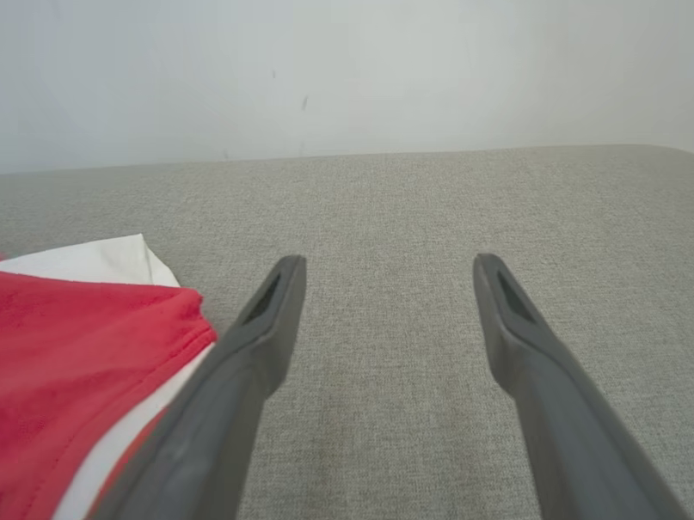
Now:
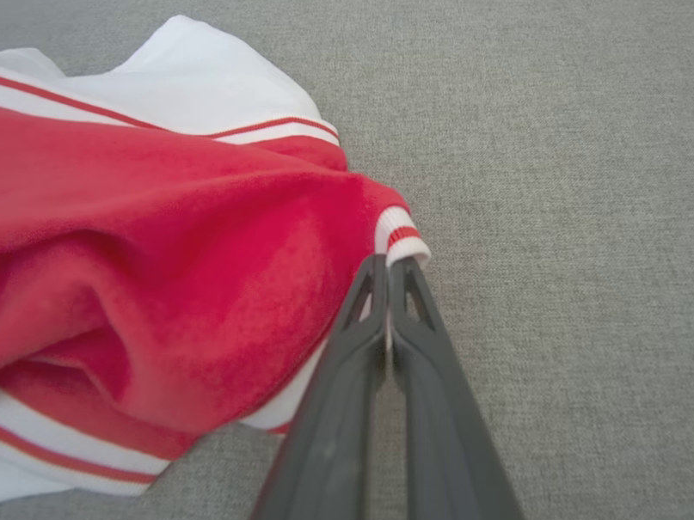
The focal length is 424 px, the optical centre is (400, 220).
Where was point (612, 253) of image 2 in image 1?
hidden
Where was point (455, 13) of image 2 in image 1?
[455, 219]
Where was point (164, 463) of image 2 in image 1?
out of view
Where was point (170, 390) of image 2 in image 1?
out of view
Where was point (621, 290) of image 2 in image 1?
hidden
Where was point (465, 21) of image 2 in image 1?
[464, 226]
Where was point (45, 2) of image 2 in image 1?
[102, 198]
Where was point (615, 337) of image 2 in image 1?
hidden
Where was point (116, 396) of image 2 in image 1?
out of view
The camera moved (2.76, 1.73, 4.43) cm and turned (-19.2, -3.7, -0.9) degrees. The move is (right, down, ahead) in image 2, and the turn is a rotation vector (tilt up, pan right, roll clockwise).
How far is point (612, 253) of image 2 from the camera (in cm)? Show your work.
Match in image 1: hidden, so can't triangulate
Depth by eye ~ 14.5 cm
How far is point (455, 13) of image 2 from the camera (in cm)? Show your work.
Match in image 1: (455, 219)
Lens distortion: small
With the camera's turn undone = (455, 219) rotated by (19.2, 3.7, 0.9) degrees = (489, 72)
Shift in y = 72 - 13 = 59 px
Pixels from centre = 72 - 220 = -148 px
Depth = (focal length * move down - pixels from centre * move ahead) / shift = (424 * 1.73 - (-148) * 4.43) / 59 = (733.52 - (-655.64)) / 59 = 1389.16 / 59 = 23.5 cm
